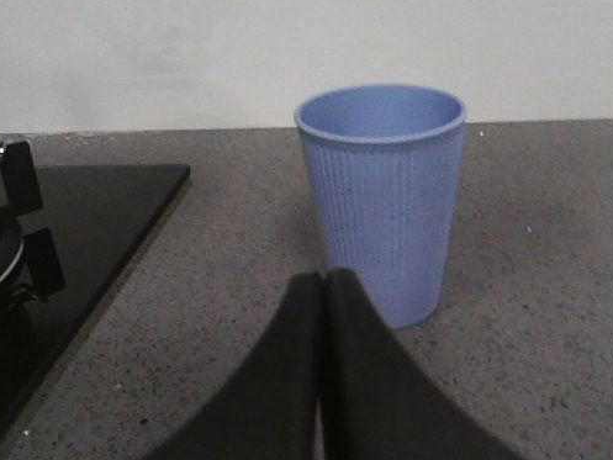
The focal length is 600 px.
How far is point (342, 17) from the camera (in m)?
0.534
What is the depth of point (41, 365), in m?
0.284
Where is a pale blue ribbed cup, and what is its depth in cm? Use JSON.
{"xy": [380, 143], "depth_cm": 24.9}
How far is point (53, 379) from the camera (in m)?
0.284
